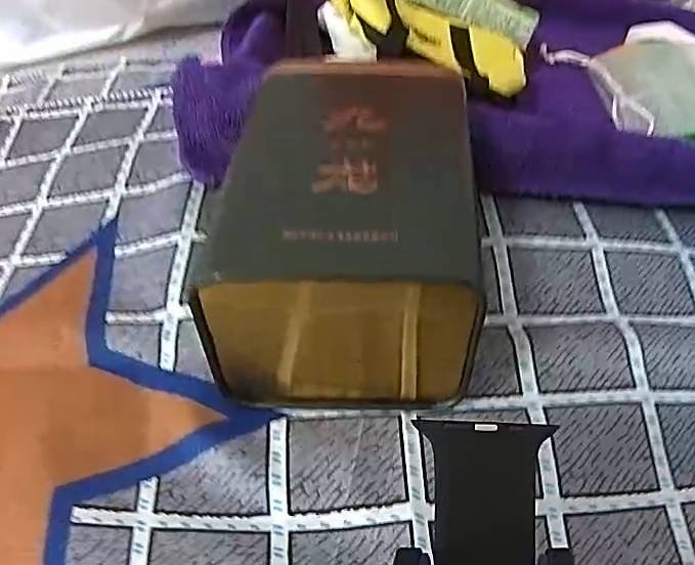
the point at (440, 271) depth estimate: 162 mm
the point at (413, 149) depth estimate: 198 mm
the point at (426, 295) depth estimate: 164 mm
the point at (169, 139) depth estimate: 307 mm
the point at (166, 244) depth estimate: 254 mm
the point at (674, 430) depth estimate: 196 mm
depth to the point at (557, 532): 172 mm
dist the point at (674, 430) to the point at (169, 139): 265 mm
